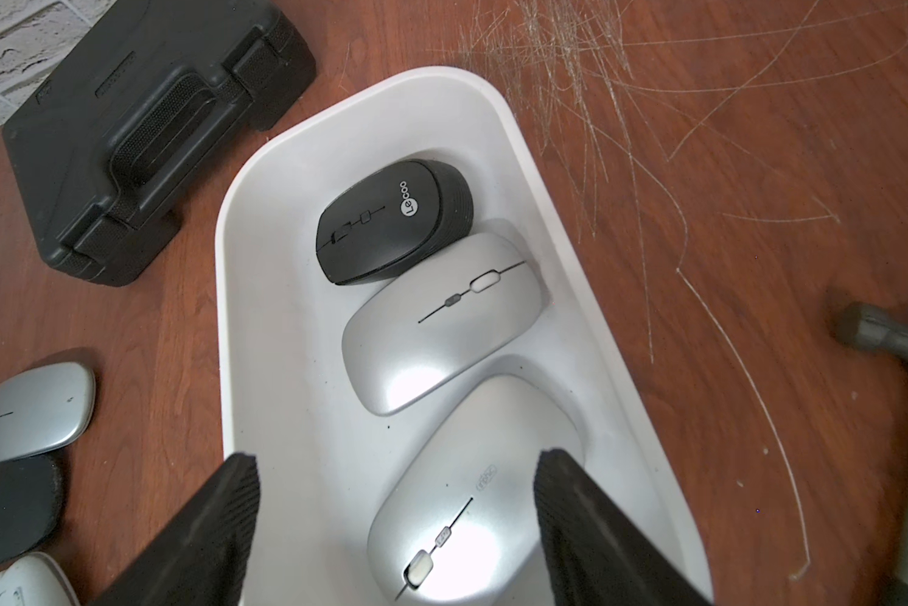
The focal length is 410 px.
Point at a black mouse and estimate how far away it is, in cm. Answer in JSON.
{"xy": [404, 212], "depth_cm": 22.7}
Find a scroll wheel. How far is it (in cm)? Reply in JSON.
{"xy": [489, 278], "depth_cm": 20.7}
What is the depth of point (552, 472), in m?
0.093
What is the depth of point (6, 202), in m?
0.435
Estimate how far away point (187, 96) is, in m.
0.303
